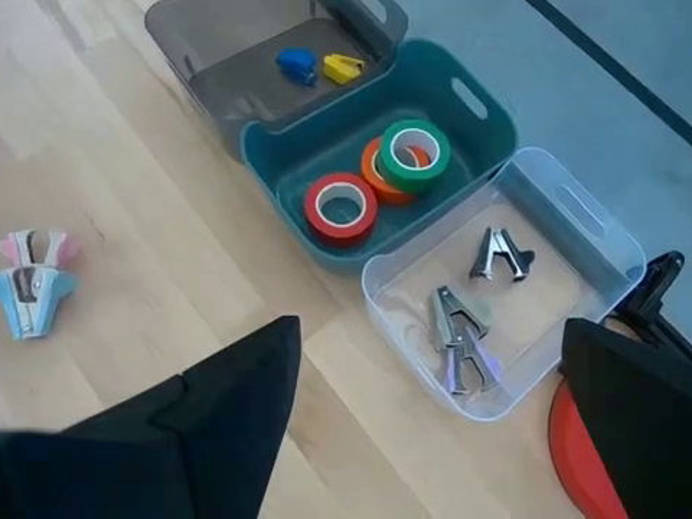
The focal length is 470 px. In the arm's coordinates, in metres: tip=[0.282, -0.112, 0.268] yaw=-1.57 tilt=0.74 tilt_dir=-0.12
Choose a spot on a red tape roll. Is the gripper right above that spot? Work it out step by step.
Red tape roll: at (339, 185)
Where the gripper would land: (368, 413)
Error right in the image ≈ -0.031 m
Error up in the image ≈ 0.188 m
Image right, in the arm's axes = (cos(yaw), sin(yaw)) = (cos(-1.57), sin(-1.57)) = (0.001, -1.000)
Image up, in the arm's axes = (-sin(yaw), cos(yaw)) = (1.000, 0.001)
Move = error right * image right + error up * image up = -0.031 * (0.001, -1.000) + 0.188 * (1.000, 0.001) = (0.188, 0.031) m
Goal = tip + move = (0.282, -0.112) + (0.188, 0.031) = (0.470, -0.081) m
Distance to move = sqrt(0.188^2 + 0.031^2) = 0.191 m
Lined up (within 0.02 m)? 0.191 >= 0.02, so no
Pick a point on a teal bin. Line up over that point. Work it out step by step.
Teal bin: at (428, 91)
Where the gripper would land: (368, 413)
Error right in the image ≈ 0.050 m
Error up in the image ≈ 0.289 m
Image right, in the arm's axes = (cos(yaw), sin(yaw)) = (cos(-1.57), sin(-1.57)) = (0.001, -1.000)
Image up, in the arm's axes = (-sin(yaw), cos(yaw)) = (1.000, 0.001)
Move = error right * image right + error up * image up = 0.050 * (0.001, -1.000) + 0.289 * (1.000, 0.001) = (0.289, -0.050) m
Goal = tip + move = (0.282, -0.112) + (0.289, -0.050) = (0.571, -0.162) m
Distance to move = sqrt(0.289^2 + (-0.050)^2) = 0.293 m
Lined up to begin with (within 0.02 m)? 0.293 >= 0.02, so no
